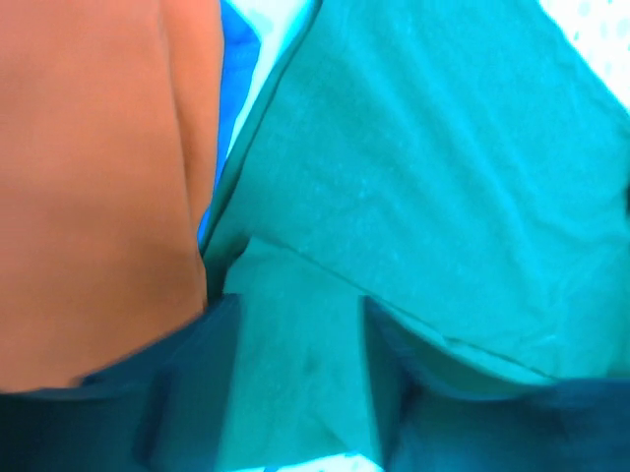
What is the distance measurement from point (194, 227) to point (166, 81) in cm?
5.9

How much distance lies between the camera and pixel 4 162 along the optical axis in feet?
0.38

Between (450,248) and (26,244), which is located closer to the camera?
(26,244)

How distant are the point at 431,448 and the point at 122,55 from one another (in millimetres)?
135

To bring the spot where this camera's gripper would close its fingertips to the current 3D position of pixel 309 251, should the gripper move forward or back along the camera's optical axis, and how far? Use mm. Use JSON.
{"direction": "forward", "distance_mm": 70}

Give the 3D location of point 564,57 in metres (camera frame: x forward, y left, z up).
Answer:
(0.285, -0.183, 0.137)

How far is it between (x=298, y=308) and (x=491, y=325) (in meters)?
0.17

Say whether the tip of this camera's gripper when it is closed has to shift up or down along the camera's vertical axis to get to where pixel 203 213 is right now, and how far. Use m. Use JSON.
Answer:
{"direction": "up", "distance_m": 0.035}

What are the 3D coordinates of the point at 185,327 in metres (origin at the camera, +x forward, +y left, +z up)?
(0.107, 0.038, -0.025)

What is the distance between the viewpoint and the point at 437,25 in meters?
0.23

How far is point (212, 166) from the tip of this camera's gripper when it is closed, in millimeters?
67

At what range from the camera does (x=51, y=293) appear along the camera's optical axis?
13.0cm

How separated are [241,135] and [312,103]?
42 millimetres

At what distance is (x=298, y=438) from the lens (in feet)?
0.78

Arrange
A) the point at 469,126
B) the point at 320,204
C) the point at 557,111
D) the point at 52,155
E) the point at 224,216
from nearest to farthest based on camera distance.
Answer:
the point at 52,155, the point at 224,216, the point at 320,204, the point at 469,126, the point at 557,111

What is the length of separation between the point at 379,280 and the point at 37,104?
0.19m

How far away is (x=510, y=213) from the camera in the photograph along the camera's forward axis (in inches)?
11.36

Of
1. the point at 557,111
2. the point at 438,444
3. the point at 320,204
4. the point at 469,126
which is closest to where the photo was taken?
the point at 438,444

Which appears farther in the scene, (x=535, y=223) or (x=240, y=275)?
(x=535, y=223)

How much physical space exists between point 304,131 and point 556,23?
0.22m

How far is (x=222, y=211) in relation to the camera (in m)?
0.19

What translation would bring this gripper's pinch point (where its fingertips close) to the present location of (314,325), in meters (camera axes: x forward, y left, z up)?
(0.081, -0.004, -0.027)

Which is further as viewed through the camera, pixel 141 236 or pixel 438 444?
pixel 141 236

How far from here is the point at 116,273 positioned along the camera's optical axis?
0.453 ft

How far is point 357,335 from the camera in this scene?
0.807ft

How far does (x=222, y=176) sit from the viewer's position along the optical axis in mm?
189

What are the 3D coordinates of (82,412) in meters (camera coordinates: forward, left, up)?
(0.051, 0.032, -0.023)
